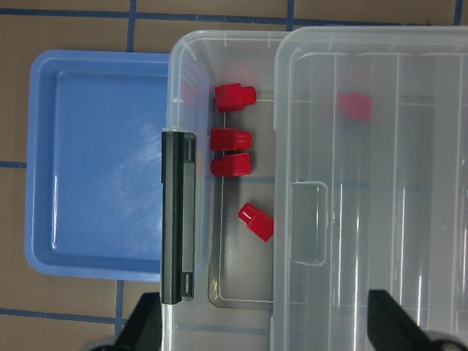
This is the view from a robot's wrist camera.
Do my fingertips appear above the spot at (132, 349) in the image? Yes.
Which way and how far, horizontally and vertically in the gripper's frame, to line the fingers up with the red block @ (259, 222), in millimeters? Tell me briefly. Go 18 mm right and 43 mm down.
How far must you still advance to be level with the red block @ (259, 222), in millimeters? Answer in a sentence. The along-axis distance from the fingertips to the red block @ (259, 222) works out to 313 mm.
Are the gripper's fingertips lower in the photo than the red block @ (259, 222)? Yes.
